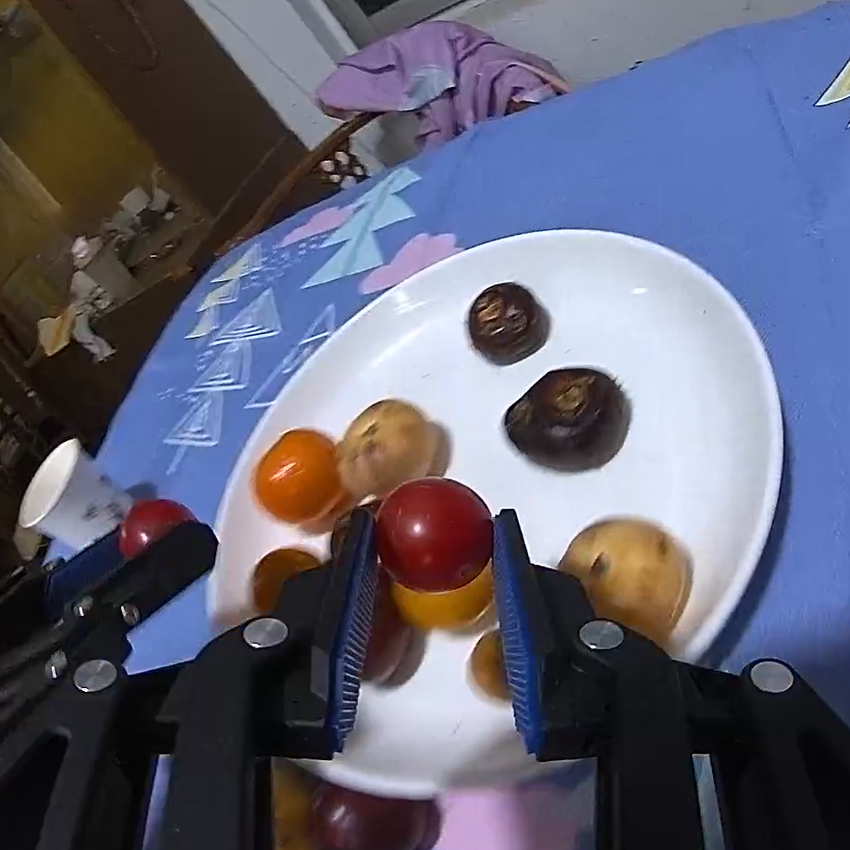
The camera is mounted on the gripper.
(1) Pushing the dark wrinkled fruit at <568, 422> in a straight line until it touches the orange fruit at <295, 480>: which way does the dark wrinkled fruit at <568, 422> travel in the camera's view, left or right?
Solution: left
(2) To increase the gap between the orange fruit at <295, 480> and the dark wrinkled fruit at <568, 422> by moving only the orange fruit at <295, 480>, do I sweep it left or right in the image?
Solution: left
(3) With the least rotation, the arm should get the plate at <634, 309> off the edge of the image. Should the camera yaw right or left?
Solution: left
